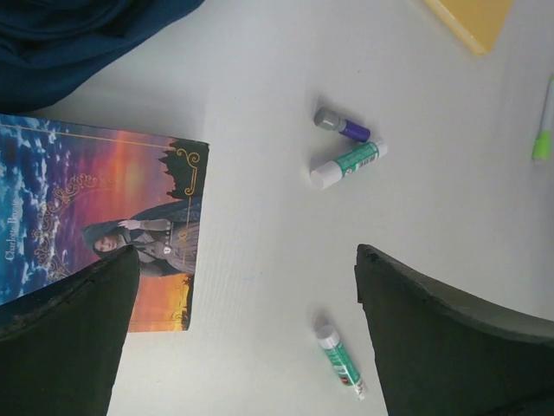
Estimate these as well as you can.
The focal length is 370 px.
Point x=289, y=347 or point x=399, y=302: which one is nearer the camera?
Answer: point x=399, y=302
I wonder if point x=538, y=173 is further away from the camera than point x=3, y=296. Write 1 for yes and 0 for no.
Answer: 1
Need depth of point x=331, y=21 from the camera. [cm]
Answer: 35.6 centimetres
